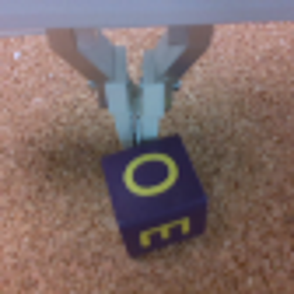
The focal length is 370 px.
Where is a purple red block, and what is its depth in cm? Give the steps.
Pixel: (152, 194)
Endpoints: (113, 209), (194, 179)
Size in pixels = √((194 - 113)² + (209 - 179)²) = 86 px
True size ≈ 3.3 cm
Distance from the camera = focal length × true size / size in pixels = 370 × 3.3 / 86 = 14.2 cm
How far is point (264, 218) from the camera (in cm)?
16.3
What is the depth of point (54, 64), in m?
0.238
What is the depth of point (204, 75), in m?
0.221
